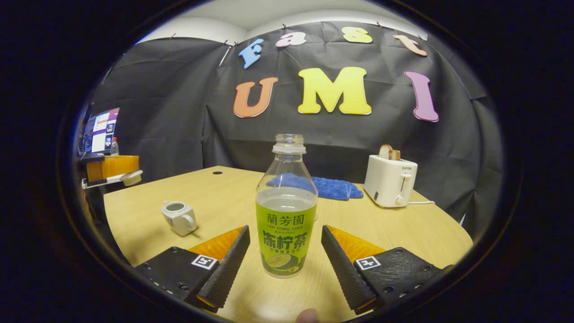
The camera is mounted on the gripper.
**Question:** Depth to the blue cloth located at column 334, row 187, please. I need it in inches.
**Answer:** 20.5 in

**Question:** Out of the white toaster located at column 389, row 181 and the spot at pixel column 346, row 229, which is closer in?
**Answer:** the spot at pixel column 346, row 229

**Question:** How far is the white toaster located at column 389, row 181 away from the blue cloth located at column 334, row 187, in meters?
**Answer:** 0.220 m

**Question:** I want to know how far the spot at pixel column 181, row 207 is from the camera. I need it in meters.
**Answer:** 0.228 m

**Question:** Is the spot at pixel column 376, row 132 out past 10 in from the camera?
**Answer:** yes

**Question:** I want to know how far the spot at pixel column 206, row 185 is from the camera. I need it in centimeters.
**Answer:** 53.8 cm

